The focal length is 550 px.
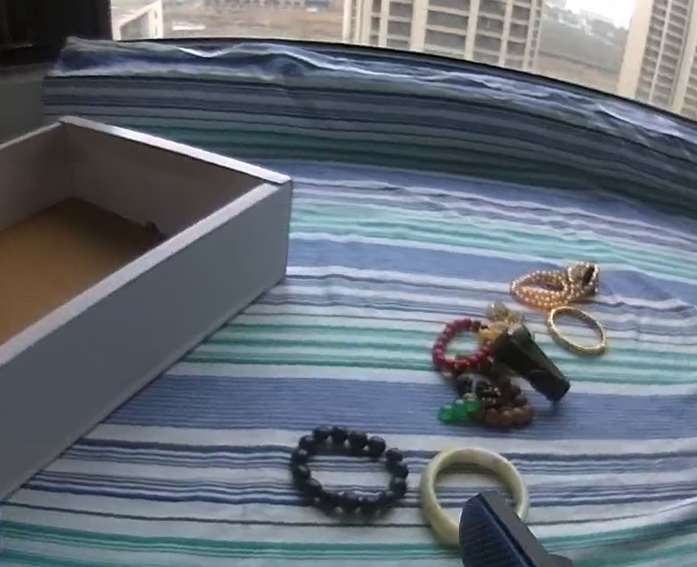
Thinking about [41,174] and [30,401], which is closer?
[30,401]

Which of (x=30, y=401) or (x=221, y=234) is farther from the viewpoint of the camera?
(x=221, y=234)

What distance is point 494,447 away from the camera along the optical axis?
0.39 metres

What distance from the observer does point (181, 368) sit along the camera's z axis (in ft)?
1.34

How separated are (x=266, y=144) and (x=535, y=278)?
39.9 centimetres

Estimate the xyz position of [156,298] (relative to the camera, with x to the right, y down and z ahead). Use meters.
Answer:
(-0.131, 0.009, 0.362)

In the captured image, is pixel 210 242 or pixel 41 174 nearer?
pixel 210 242

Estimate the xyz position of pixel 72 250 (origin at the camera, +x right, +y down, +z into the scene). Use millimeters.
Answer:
(-277, -38, 510)

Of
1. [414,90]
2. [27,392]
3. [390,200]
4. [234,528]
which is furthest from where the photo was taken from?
[414,90]

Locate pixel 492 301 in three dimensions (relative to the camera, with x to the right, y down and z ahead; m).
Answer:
(0.145, 0.016, 0.543)

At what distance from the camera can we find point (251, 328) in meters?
0.46

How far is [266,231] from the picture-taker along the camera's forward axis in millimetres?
461

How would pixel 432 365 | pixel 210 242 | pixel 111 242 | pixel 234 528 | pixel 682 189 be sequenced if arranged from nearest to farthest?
pixel 234 528
pixel 210 242
pixel 432 365
pixel 111 242
pixel 682 189

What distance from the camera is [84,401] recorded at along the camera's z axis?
0.33 meters

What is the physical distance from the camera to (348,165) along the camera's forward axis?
757 mm

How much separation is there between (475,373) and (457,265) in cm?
16.2

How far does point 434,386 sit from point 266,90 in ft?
1.59

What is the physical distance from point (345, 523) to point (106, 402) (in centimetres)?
18.4

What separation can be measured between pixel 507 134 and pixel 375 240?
0.33 m

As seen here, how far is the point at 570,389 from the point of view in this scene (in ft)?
1.50

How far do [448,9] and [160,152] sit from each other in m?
0.60

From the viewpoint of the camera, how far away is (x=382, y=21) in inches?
33.88

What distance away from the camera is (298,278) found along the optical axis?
1.723 feet
